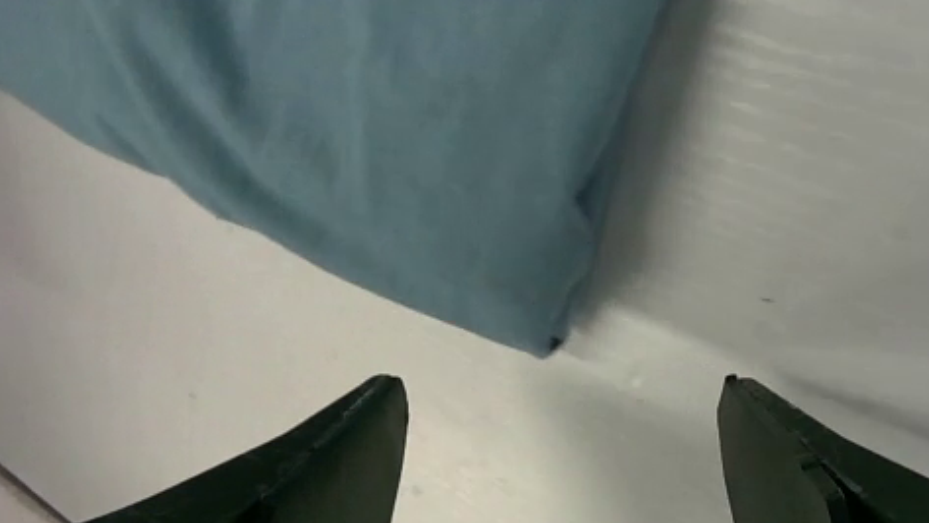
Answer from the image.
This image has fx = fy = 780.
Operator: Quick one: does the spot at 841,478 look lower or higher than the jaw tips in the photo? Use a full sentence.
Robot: In the photo, the spot at 841,478 appears lower than the jaw tips.
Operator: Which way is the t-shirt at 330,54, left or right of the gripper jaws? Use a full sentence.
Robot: Relative to the end effector, the t-shirt at 330,54 falls on the left.
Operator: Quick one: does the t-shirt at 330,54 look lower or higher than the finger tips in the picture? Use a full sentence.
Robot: In the picture, the t-shirt at 330,54 appears higher than the finger tips.
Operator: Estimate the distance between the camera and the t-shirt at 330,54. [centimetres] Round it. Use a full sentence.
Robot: The depth of the t-shirt at 330,54 is 18 cm.
